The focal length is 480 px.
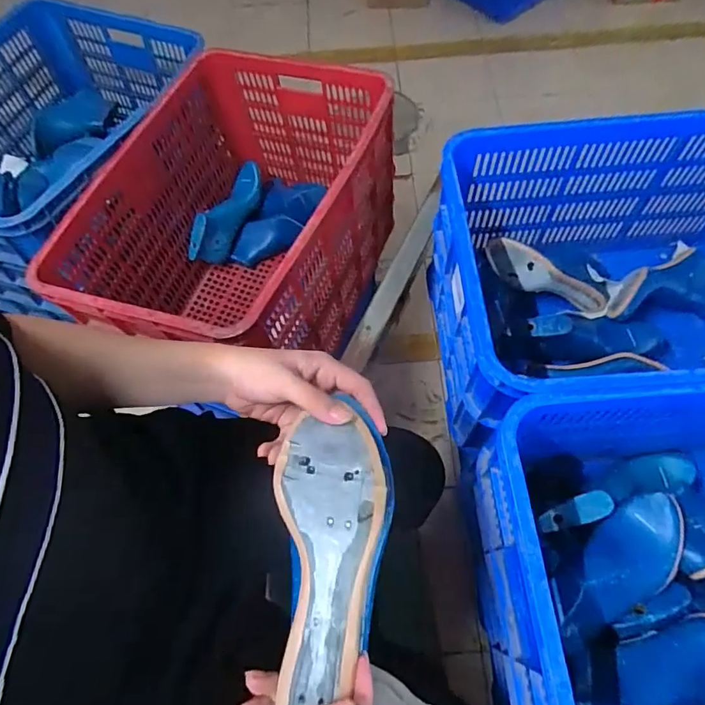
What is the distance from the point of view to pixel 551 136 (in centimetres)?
72.6

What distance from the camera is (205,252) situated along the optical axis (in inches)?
46.52

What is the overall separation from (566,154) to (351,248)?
41.2 centimetres

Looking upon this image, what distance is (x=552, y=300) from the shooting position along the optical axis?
90.8cm

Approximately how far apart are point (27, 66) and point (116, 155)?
57.0 cm

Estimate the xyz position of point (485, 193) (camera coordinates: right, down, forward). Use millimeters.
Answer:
(228, -274, 826)

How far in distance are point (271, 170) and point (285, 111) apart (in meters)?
0.21

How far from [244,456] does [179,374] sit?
21.5 centimetres

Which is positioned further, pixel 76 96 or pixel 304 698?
pixel 76 96

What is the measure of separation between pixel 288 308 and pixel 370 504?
48.6 cm

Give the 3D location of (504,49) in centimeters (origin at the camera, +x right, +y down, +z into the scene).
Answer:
(77.2, -154.3, 244.6)

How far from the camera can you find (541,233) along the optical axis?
36.58 inches

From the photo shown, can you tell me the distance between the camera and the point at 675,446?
0.75 metres

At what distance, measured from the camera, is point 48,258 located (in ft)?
2.70

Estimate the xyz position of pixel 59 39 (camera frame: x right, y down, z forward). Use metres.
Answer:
(-0.738, -0.788, 1.210)

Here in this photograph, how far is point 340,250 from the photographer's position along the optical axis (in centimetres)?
91.6

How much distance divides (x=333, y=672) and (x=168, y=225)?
0.98 meters

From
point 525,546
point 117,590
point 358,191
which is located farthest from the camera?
point 358,191

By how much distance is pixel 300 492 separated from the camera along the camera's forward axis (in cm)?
37.5

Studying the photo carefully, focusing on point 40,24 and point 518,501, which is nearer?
point 518,501

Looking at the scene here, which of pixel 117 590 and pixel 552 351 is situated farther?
pixel 552 351

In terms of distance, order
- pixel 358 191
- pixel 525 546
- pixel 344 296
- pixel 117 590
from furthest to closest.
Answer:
pixel 344 296 > pixel 358 191 > pixel 117 590 > pixel 525 546

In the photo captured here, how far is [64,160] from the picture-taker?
1.25 meters
